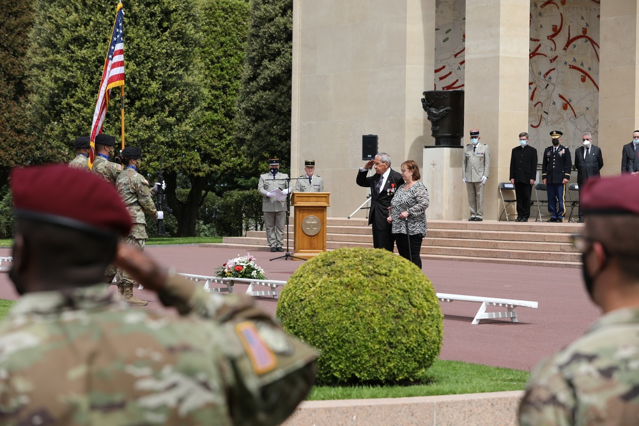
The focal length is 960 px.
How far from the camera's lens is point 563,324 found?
10.5m

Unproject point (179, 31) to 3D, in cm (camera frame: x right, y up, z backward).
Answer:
(-504, 654, -3456)

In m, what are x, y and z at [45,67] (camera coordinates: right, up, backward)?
(-9.87, 5.24, -34.47)

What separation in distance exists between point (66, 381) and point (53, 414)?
0.07 meters

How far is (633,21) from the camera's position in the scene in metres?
25.6

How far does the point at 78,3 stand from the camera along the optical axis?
109 feet

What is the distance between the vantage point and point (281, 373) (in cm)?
217

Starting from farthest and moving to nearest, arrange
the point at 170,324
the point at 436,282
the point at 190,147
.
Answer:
the point at 190,147, the point at 436,282, the point at 170,324

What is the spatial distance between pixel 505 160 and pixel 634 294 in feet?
76.3

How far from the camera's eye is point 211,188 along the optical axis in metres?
48.8

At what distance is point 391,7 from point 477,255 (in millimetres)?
10223

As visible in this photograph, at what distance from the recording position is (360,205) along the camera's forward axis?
94.8ft

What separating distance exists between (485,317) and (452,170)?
15.9 metres

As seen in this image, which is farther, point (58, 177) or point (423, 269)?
point (423, 269)

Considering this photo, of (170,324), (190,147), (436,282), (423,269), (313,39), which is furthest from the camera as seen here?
(190,147)

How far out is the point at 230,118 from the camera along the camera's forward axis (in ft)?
143

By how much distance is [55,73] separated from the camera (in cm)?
3316

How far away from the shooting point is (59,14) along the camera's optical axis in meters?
33.3

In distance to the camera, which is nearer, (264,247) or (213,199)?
(264,247)

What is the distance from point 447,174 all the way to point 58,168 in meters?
24.4

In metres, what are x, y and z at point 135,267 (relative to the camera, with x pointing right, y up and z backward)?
(-0.41, -0.12, -2.14)

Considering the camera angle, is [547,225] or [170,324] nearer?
[170,324]

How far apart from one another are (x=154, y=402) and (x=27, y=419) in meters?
0.25
